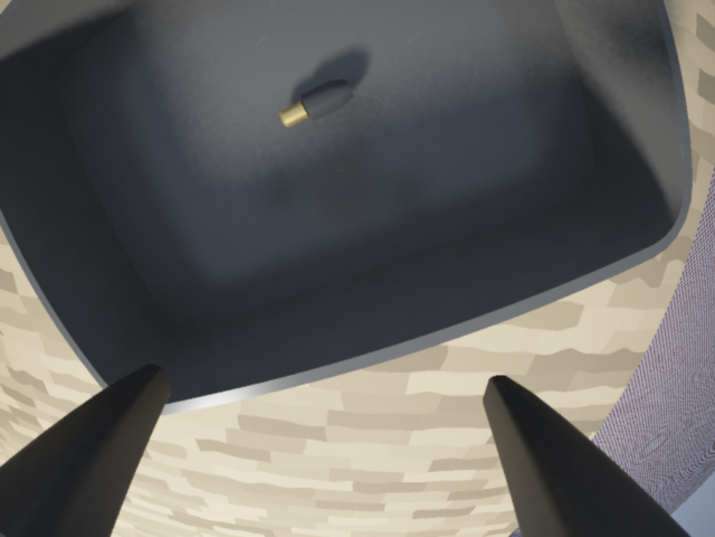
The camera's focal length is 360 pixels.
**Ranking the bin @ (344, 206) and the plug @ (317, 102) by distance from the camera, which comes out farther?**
The bin.

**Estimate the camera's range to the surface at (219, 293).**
Approximately 21.6 centimetres.

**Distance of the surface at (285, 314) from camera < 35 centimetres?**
Yes.

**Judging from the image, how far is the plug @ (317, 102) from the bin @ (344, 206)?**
Approximately 5.9 centimetres.

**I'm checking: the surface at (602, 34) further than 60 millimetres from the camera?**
Yes.

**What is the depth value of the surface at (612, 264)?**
Approximately 12.5 centimetres.

